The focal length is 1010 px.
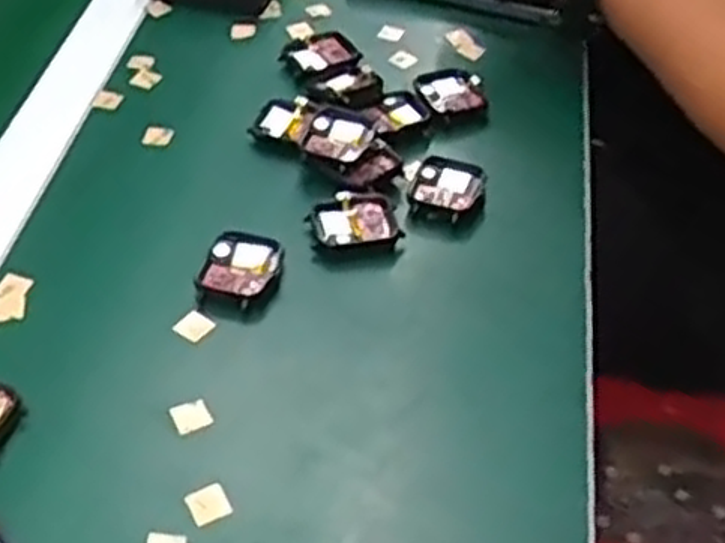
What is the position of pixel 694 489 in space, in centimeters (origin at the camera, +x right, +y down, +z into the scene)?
(43.2, 28.4, 132.5)

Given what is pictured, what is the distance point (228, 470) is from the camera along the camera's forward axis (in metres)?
0.430

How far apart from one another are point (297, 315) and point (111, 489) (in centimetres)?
12.7

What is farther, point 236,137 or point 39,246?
point 236,137

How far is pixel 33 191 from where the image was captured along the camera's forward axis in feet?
1.806

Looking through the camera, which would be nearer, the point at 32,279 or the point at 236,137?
the point at 32,279

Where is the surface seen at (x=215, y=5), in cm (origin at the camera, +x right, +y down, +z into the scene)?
(-10.0, -18.1, 68.9)

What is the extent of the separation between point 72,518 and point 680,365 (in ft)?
1.849

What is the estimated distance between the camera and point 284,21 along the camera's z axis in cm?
68.3

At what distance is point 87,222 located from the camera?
0.539 m

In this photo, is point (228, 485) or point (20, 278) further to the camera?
point (20, 278)

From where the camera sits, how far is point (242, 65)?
0.651 meters

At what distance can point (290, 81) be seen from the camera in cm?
62.7

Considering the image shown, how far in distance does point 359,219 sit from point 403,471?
0.151 meters

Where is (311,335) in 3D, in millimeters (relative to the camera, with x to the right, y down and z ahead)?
(-25, 31, 491)

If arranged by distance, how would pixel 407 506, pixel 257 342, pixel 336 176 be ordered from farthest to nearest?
pixel 336 176, pixel 257 342, pixel 407 506

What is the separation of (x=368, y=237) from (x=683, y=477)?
0.956 m

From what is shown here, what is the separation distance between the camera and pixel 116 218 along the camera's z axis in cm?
54.4

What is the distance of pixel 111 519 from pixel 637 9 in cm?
40.6

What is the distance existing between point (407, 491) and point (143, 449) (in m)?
0.116

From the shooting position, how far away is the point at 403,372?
0.477 m

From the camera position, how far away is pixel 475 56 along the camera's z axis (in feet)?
2.177

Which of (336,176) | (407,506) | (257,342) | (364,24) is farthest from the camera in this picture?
(364,24)
